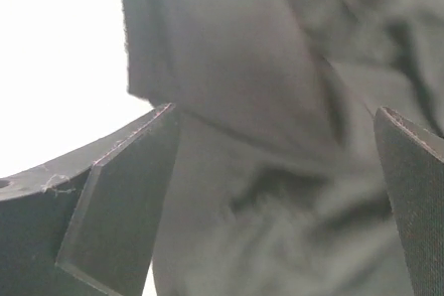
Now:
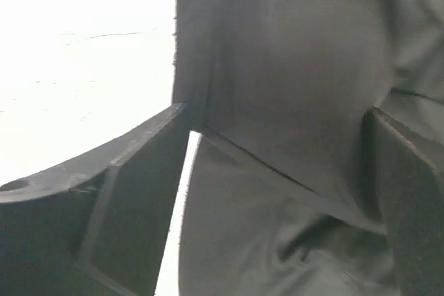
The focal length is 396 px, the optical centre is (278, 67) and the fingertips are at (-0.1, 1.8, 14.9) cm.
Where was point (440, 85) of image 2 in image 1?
[343, 40]
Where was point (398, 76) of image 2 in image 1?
[306, 35]
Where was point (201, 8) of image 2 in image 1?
[142, 0]
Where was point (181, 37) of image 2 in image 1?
[129, 26]
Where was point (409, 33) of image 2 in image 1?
out of view
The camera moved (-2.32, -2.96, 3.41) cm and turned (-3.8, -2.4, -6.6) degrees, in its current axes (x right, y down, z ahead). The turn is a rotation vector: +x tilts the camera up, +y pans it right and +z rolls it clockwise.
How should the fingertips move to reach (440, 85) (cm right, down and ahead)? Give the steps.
Same point in image 1: (343, 40)
Lens distortion: small
Corrected for the turn = (343, 40) rotated by (3.8, 2.4, 6.6) degrees = (365, 22)
Disparity in x = 365 − 440 = -75 px
Pixels from centre = 365 − 278 = 87 px
Depth = (focal length × move right − pixels from centre × move ahead) / disparity = (396 × (-2.32) − 87 × 3.41) / (-75) = (-918.72 − 296.67) / (-75) = -1215.39 / (-75) = 16.2 cm
Right of the camera = (x − centre x) × depth / focal length = (440 − 278) × 16.2 / 396 = 6.6 cm
Down from the camera = (y − centre y) × depth / focal length = (85 − 67) × 16.2 / 396 = 0.7 cm
Offset = (right, down, depth) − fingertips = (6.6, 0.7, 16.2) − (-0.1, 1.8, 14.9) = (6.7, -1.1, 1.3) cm
Is that point where the fingertips would close? no
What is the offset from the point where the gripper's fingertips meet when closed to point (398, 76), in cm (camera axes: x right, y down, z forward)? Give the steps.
Same point in image 1: (306, 35)
Lens distortion: small
Corrected for the turn = (306, 35) rotated by (3.8, 2.4, 6.6) degrees = (328, 13)
Disparity in x = 328 − 398 = -70 px
Pixels from centre = 328 − 278 = 50 px
Depth = (focal length × move right − pixels from centre × move ahead) / disparity = (396 × (-2.32) − 50 × 3.41) / (-70) = (-918.72 − 170.5) / (-70) = -1089.22 / (-70) = 15.6 cm
Right of the camera = (x − centre x) × depth / focal length = (398 − 278) × 15.6 / 396 = 4.7 cm
Down from the camera = (y − centre y) × depth / focal length = (76 − 67) × 15.6 / 396 = 0.4 cm
Offset = (right, down, depth) − fingertips = (4.7, 0.4, 15.6) − (-0.1, 1.8, 14.9) = (4.8, -1.4, 0.7) cm
Is that point where the fingertips would close? no
